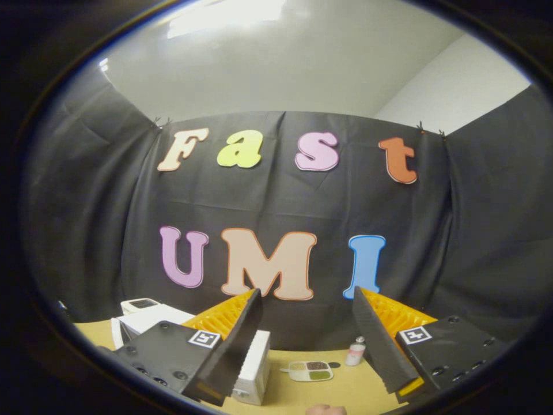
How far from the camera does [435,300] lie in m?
0.49

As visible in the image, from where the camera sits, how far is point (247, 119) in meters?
0.87

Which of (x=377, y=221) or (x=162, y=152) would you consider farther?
(x=162, y=152)

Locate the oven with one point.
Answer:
(250, 369)

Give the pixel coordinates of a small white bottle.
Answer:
(356, 351)

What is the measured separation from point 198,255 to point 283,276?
1.207 ft

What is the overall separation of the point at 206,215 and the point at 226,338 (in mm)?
725

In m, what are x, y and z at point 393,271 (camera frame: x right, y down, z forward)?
(0.469, 0.302, 0.597)

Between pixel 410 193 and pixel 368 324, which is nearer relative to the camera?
pixel 368 324

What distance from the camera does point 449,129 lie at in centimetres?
61.3

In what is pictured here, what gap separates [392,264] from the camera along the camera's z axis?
60.5 centimetres

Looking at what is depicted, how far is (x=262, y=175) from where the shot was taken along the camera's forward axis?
29.86 inches

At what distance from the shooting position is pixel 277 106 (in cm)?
195.5

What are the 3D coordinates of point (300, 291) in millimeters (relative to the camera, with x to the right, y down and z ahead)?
(81, 362, 630)

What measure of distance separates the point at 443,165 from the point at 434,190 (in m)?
0.18

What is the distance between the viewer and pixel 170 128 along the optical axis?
37.25 inches

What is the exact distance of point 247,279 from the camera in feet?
2.18

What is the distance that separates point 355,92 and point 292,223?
1788 millimetres
